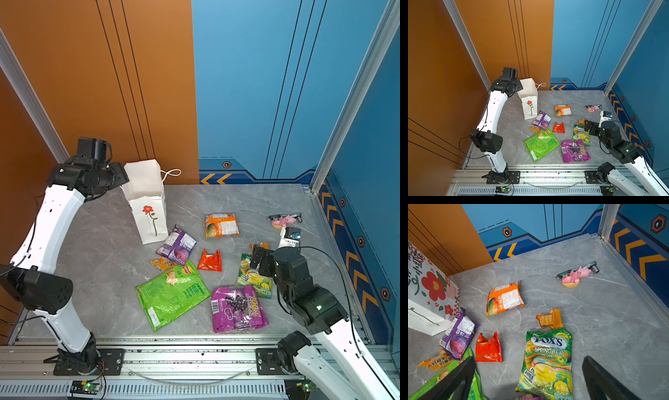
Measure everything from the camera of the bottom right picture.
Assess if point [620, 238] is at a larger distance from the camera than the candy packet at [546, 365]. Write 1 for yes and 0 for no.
1
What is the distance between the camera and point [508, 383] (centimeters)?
29.7
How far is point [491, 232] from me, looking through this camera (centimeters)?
49.6
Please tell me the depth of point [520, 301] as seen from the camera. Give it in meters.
0.386
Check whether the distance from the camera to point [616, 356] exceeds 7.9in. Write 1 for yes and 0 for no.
1
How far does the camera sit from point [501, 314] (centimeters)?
41.2
